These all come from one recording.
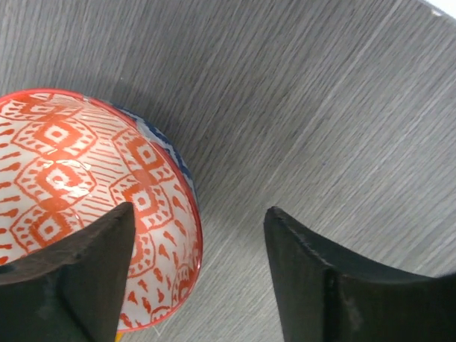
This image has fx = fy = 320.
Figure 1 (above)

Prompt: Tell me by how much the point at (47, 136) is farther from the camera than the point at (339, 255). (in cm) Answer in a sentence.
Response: From the camera, the point at (47, 136) is more distant than the point at (339, 255) by 6.4 cm.

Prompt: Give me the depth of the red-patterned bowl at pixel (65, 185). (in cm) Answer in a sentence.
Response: Looking through the camera, the red-patterned bowl at pixel (65, 185) is about 17.3 cm away.

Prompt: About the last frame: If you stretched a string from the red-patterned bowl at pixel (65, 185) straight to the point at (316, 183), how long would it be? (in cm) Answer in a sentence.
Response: The segment joining the red-patterned bowl at pixel (65, 185) and the point at (316, 183) has a length of 13.6 cm.

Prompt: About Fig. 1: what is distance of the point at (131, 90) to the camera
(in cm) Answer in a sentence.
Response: In camera coordinates, the point at (131, 90) has a depth of 16.7 cm.

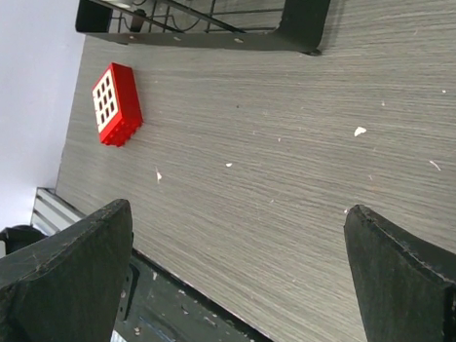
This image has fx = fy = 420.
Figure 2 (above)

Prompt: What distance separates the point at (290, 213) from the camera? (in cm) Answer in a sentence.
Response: Looking through the camera, the point at (290, 213) is about 36.6 cm away.

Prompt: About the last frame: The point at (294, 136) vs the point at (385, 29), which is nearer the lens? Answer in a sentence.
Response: Out of the point at (294, 136) and the point at (385, 29), closest to the camera is the point at (385, 29).

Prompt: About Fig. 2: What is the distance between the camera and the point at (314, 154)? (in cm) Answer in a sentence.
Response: The point at (314, 154) sits 35.4 cm from the camera.

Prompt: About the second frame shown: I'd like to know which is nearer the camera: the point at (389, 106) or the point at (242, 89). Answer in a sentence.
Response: Out of the point at (389, 106) and the point at (242, 89), closest to the camera is the point at (389, 106).

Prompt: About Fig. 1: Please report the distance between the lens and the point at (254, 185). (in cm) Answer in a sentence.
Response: In camera coordinates, the point at (254, 185) has a depth of 17.4 cm.

